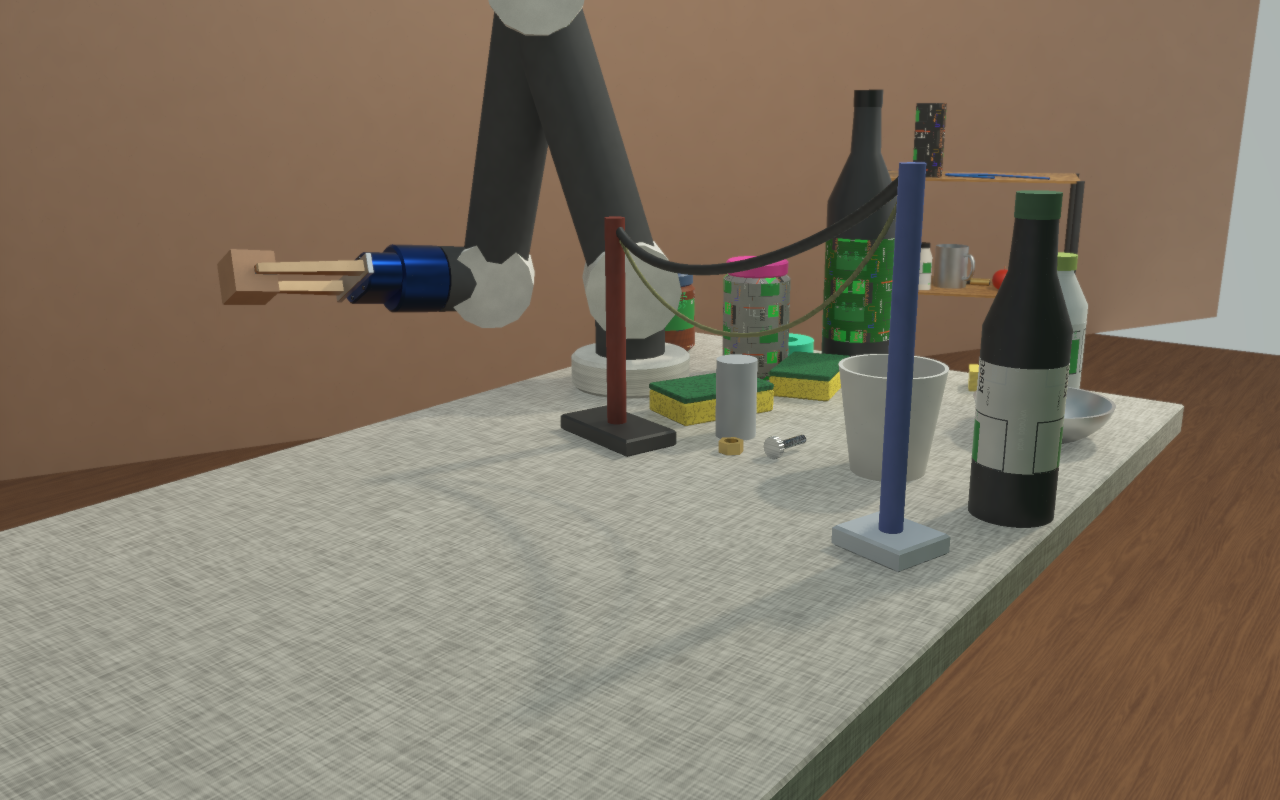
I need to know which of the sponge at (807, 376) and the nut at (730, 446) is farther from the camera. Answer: The sponge.
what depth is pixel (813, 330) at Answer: 4.574 m.
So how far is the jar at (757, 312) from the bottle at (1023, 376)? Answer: 0.436 m.
